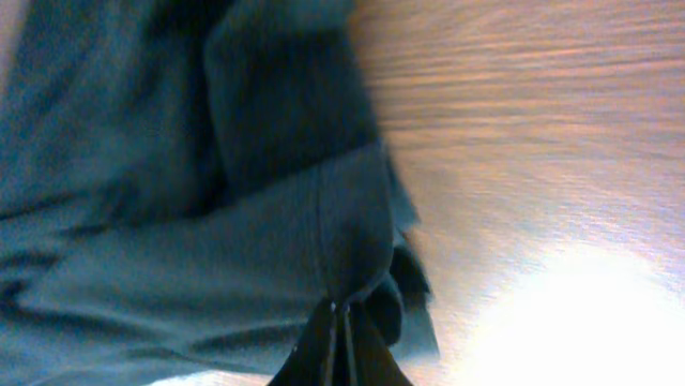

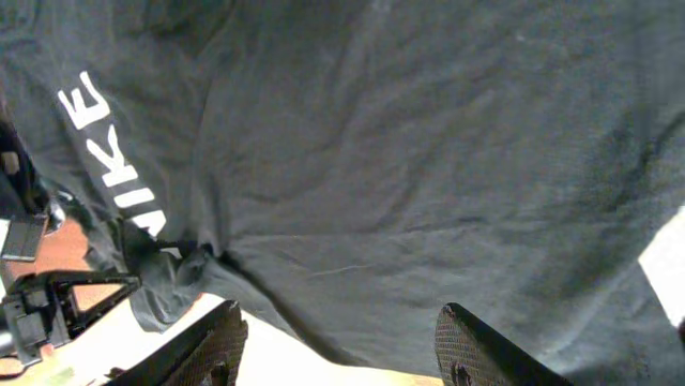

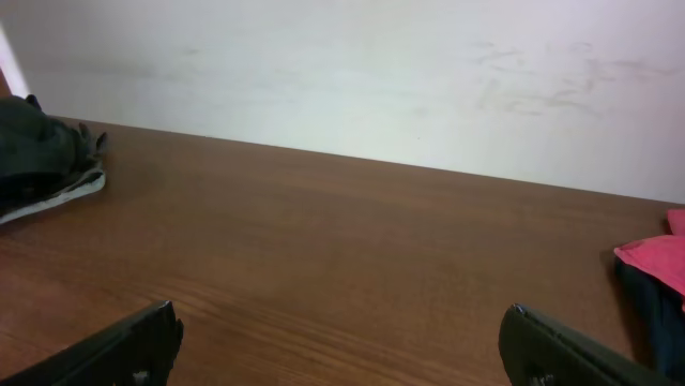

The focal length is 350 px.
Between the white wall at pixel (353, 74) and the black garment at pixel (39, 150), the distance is 45.7 cm.
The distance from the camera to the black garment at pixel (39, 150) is 43.9 cm.
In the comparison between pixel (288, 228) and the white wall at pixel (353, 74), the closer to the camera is pixel (288, 228).
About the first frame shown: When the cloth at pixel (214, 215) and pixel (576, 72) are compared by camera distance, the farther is the cloth at pixel (214, 215).
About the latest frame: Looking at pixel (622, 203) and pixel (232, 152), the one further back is pixel (232, 152).
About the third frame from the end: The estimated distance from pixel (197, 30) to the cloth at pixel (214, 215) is 8.4 cm.
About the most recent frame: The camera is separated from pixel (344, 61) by 58.1 cm.
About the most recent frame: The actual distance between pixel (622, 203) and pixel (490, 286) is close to 31.1 cm.
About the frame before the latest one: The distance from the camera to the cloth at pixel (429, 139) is 22.6 cm.
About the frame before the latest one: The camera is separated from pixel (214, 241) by 35.9 cm.
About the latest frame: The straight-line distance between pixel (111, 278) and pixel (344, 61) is 45.4 cm.
